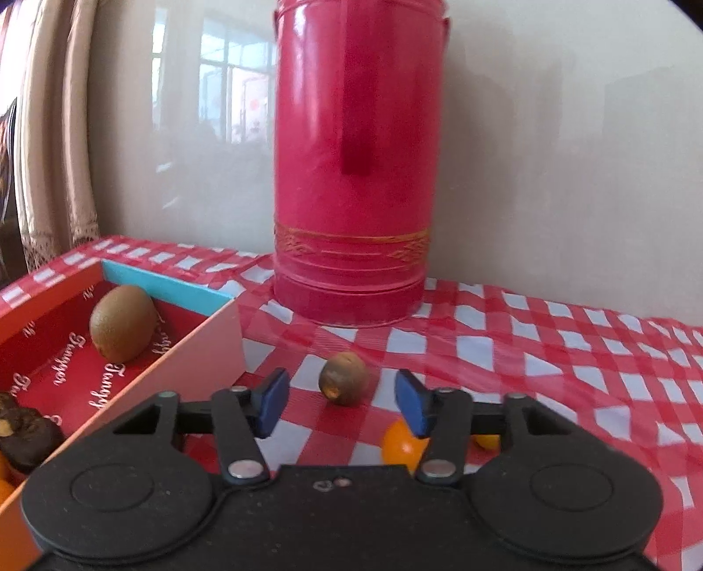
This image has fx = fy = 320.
further back: the surface at x=237, y=56 or the surface at x=377, y=414: the surface at x=237, y=56
closer to camera (the surface at x=385, y=340 vs the surface at x=113, y=89): the surface at x=385, y=340
deeper object, the surface at x=438, y=55 vs the surface at x=185, y=205: the surface at x=185, y=205
the surface at x=193, y=248 z-depth: 42.1 cm
the surface at x=438, y=55 to the surface at x=193, y=248 dist: 38.1 cm
